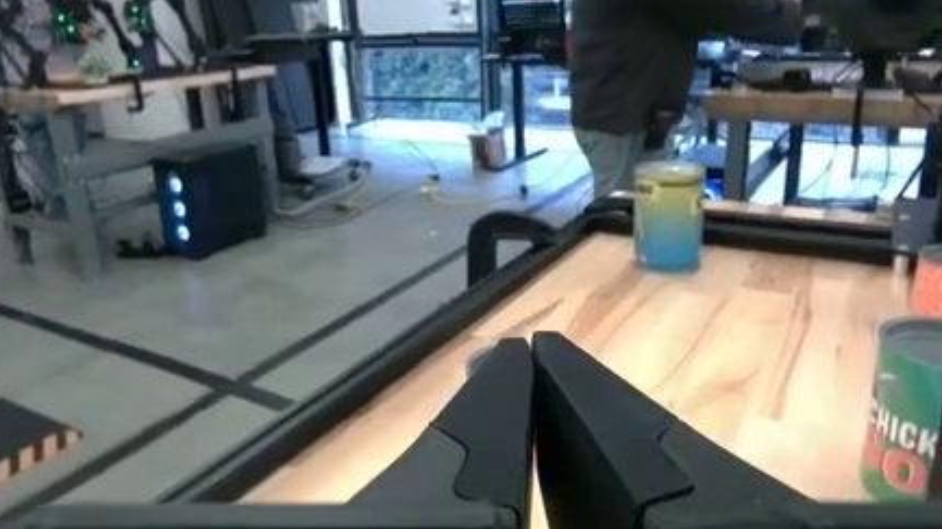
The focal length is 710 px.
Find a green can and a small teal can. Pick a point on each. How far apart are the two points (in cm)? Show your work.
Green can: pixel (916, 336), depth ≈ 36.4 cm
Small teal can: pixel (668, 181), depth ≈ 67.5 cm
Difference in the image plane ≈ 11.4 cm
Depth difference = 67.5 - 36.4 = 31.1 cm
Total distance = √(difference in the image plane² + depth difference²) = √(11.4² + 31.1²) = 33.1 cm
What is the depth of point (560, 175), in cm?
470.0
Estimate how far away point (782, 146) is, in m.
3.101
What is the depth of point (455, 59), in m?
5.466
